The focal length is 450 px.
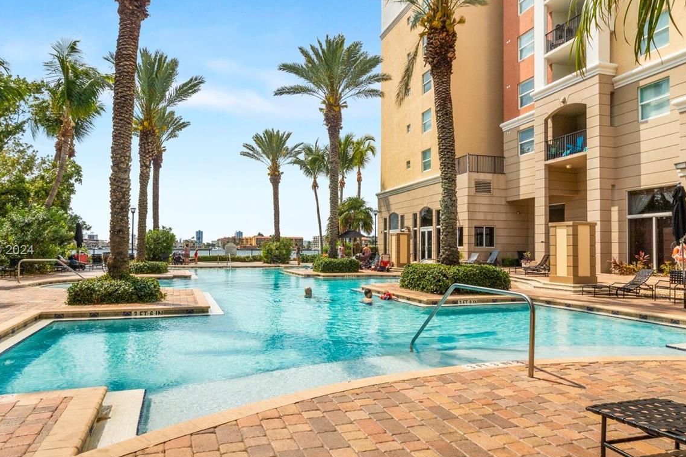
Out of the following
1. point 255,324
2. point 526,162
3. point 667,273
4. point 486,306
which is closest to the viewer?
point 255,324

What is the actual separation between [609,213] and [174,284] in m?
19.5

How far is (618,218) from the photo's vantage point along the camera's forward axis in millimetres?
20445

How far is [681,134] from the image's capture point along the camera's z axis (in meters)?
17.7

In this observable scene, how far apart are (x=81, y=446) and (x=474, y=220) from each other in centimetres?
2429

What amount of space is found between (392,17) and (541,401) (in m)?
33.9

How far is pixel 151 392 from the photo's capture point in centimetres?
573

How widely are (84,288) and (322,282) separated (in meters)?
10.7

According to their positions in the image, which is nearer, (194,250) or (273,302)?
(273,302)

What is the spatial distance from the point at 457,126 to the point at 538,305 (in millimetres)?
16513

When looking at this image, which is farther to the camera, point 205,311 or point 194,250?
point 194,250

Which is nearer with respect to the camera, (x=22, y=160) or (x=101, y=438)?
(x=101, y=438)

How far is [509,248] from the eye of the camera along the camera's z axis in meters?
26.3

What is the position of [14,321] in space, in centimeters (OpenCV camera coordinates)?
(-642, 182, 843)

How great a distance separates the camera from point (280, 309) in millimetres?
13288

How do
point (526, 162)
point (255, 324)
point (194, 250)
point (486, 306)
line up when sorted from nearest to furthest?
point (255, 324)
point (486, 306)
point (526, 162)
point (194, 250)

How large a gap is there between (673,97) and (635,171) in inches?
119

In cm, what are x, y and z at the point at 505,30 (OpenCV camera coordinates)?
(958, -1165, 2783)

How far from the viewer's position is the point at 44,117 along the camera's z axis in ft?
94.6

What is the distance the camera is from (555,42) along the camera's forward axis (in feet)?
77.4

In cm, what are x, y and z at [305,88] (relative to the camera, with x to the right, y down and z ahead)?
(-213, -769, 2538)

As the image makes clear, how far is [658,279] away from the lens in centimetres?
1735

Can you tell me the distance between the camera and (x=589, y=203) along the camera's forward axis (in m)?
21.2
